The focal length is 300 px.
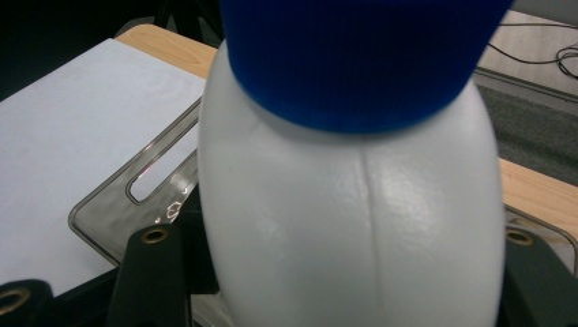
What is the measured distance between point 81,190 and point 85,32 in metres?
1.368

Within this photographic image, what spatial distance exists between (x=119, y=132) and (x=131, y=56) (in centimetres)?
13.3

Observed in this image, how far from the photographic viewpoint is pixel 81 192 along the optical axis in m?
0.271

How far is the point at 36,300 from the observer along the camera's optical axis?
0.064 metres

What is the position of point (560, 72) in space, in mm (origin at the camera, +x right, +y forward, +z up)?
(1241, 1342, 411)

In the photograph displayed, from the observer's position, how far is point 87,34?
1302 mm

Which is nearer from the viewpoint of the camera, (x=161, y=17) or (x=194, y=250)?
(x=194, y=250)

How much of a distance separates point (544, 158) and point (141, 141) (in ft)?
4.369

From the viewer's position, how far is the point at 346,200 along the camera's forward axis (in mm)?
61

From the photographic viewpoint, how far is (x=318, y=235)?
0.060 m

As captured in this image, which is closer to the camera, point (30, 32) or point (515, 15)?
point (30, 32)

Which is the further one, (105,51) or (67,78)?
(105,51)

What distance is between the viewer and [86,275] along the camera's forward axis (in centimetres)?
22.9

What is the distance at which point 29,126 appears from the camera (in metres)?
0.317

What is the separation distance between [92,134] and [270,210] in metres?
0.323

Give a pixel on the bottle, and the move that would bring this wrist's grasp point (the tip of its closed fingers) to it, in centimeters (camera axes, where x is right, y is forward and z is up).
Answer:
[348, 225], offset (0.3, -5.3, -0.6)

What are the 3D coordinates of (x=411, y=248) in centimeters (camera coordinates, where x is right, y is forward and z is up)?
(2.4, 5.8, -1.7)

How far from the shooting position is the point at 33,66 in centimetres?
117.9
